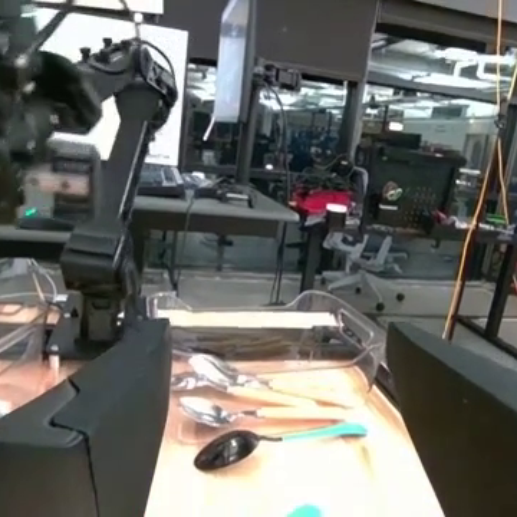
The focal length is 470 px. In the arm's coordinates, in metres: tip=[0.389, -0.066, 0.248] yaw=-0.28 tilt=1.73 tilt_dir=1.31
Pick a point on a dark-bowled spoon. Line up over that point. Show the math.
Dark-bowled spoon: at (233, 445)
Where the gripper would land: below the picture
Offset right in the picture ~ 0.005 m
Offset up in the picture ~ 0.307 m
Picture right, in the arm's axes = (cos(yaw), sin(yaw)) = (cos(-0.28), sin(-0.28)) = (0.961, -0.276)
Picture up, in the arm's axes = (-sin(yaw), cos(yaw)) = (0.276, 0.961)
Move = offset right * picture right + offset up * picture up = 0.005 * (0.961, -0.276) + 0.307 * (0.276, 0.961) = (0.090, 0.294) m
New position = tip + move = (0.389, -0.066) + (0.090, 0.294) = (0.479, 0.228) m
Length of the move = sqrt(0.090**2 + 0.294**2) = 0.307 m
Lined up to begin with (within 0.02 m)? 0.307 >= 0.02, so no
